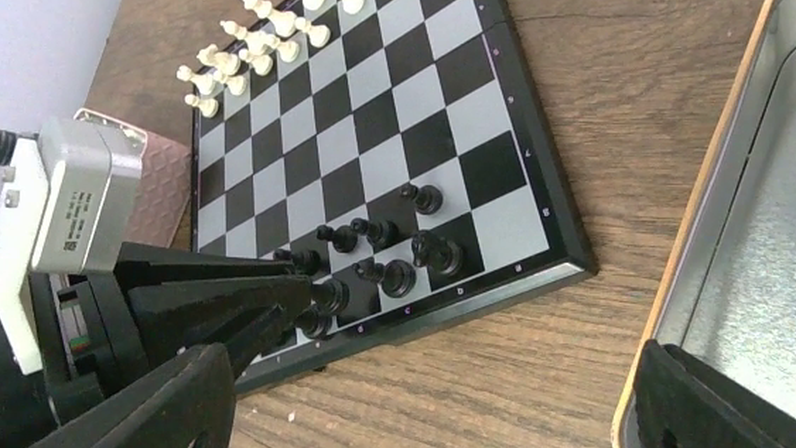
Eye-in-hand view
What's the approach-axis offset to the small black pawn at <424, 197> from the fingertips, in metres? 0.18
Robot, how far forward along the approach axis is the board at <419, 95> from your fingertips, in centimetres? 24
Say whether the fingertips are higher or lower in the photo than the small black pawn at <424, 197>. Lower
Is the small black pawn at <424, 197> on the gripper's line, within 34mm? Nope
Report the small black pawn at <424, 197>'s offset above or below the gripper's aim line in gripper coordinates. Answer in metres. 0.06 down
